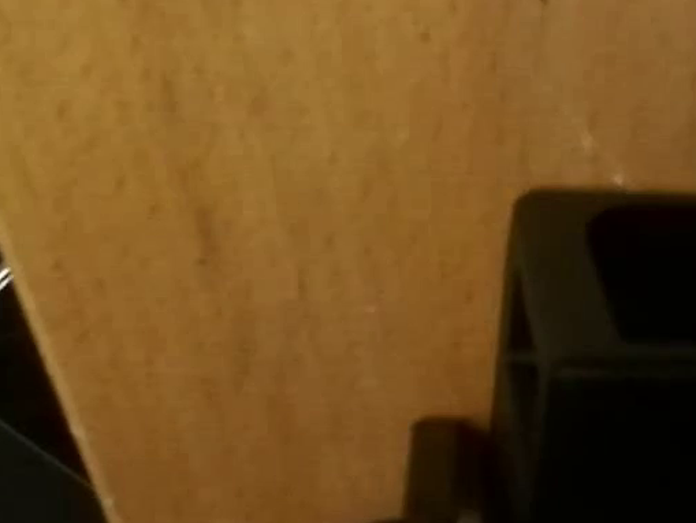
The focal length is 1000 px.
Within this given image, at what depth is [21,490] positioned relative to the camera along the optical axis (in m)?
0.329

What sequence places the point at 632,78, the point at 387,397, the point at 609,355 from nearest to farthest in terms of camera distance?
the point at 609,355 < the point at 632,78 < the point at 387,397

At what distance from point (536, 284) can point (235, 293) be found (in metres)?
0.050

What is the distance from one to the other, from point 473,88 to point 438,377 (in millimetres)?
47

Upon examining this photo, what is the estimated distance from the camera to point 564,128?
0.437 ft

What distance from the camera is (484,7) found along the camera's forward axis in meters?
0.126

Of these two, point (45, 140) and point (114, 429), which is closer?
point (45, 140)

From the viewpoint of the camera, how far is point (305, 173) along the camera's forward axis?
0.456 ft

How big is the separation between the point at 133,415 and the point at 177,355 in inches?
0.57

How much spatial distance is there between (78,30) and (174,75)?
1.2 cm

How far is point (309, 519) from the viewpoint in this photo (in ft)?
0.561

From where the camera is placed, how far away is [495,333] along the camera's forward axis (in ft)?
0.491

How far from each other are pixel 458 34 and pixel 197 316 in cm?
5.7

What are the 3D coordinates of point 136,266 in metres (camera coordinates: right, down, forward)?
(-0.030, 0.001, 0.148)

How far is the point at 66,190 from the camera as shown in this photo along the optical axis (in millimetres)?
143

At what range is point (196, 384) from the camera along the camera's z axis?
158 mm

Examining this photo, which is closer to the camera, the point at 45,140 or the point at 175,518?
the point at 45,140

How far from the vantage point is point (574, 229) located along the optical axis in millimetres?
127

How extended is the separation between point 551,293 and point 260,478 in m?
0.072

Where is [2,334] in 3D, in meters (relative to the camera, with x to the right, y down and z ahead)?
(-0.096, 0.021, 0.292)

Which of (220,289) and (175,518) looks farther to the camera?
(175,518)

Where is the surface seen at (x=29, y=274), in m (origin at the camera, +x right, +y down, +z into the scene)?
(-0.045, 0.002, 0.150)

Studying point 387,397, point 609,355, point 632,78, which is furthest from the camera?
point 387,397
